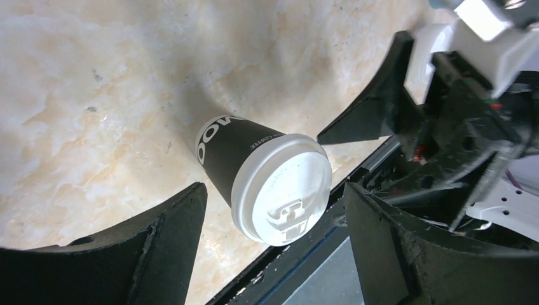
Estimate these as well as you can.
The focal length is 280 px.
What's the camera's distance to the lid seen at 281,187? 19.2cm.
How much left-right adjustment before the fingers are lined up with the lid seen at 281,187? Right 0.5cm.
